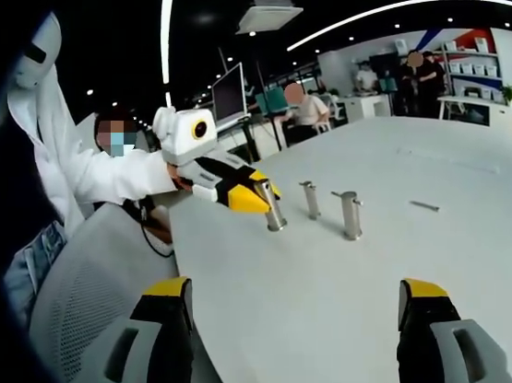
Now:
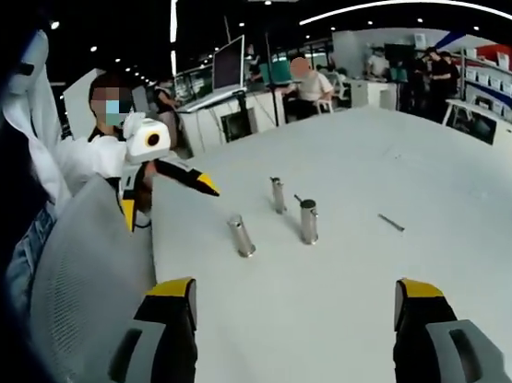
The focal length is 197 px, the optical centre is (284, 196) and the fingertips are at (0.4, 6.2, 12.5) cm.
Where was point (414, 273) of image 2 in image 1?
[459, 250]
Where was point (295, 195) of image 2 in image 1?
[332, 192]
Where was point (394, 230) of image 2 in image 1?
[429, 212]
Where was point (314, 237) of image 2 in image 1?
[357, 232]
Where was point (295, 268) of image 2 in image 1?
[346, 263]
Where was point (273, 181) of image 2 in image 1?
[305, 186]
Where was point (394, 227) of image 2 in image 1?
[428, 209]
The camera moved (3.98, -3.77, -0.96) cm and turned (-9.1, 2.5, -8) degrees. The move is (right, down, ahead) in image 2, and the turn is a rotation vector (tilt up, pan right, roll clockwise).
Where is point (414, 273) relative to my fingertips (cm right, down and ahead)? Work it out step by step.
In image 1: (459, 250)
Lens distortion: too large to triangulate
Depth by eye ≈ 19.7 cm
Right of the camera ≈ 16.6 cm
Down from the camera ≈ 10.0 cm
Offset = (right, down, depth) − fingertips = (16.6, 10.0, 19.7) − (0.4, 6.2, 12.5) = (16.2, 3.8, 7.2) cm
Would the fingertips close on that exact spot? no
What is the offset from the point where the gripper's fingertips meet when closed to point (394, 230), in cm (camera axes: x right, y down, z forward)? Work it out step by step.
In image 1: (429, 212)
Lens distortion: too large to triangulate
Depth by eye ≈ 26.1 cm
Right of the camera ≈ 16.5 cm
Down from the camera ≈ 5.2 cm
Offset = (right, down, depth) − fingertips = (16.5, 5.2, 26.1) − (0.4, 6.2, 12.5) = (16.1, -1.0, 13.6) cm
Would the fingertips close on that exact spot? no
